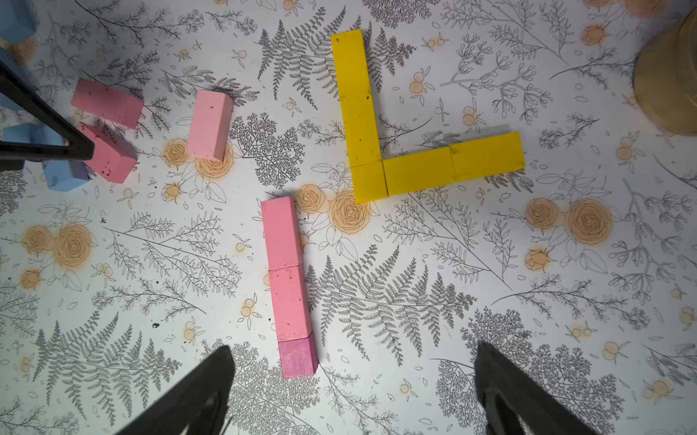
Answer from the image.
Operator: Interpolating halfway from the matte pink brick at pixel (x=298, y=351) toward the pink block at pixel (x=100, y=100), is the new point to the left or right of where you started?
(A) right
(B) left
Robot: (B)
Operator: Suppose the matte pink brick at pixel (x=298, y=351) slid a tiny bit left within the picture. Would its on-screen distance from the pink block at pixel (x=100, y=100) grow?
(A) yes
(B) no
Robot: (B)
